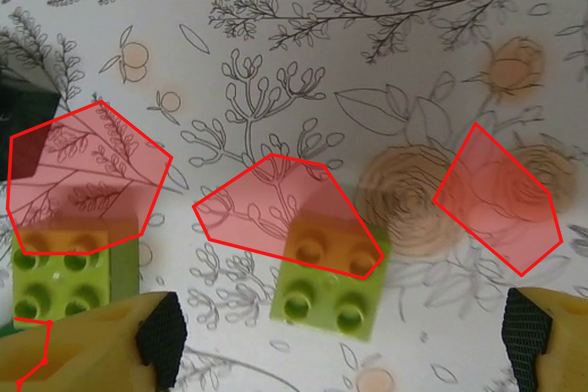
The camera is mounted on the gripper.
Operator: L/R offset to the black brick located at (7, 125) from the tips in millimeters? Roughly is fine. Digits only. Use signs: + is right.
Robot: -104
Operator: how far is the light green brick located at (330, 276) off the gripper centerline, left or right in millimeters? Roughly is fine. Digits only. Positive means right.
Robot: -3
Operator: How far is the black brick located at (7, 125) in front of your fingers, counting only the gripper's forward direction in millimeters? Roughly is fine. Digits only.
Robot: 57
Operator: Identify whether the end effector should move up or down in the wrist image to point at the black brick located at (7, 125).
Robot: up
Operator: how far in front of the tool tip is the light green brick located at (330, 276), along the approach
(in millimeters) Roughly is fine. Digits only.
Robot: 34
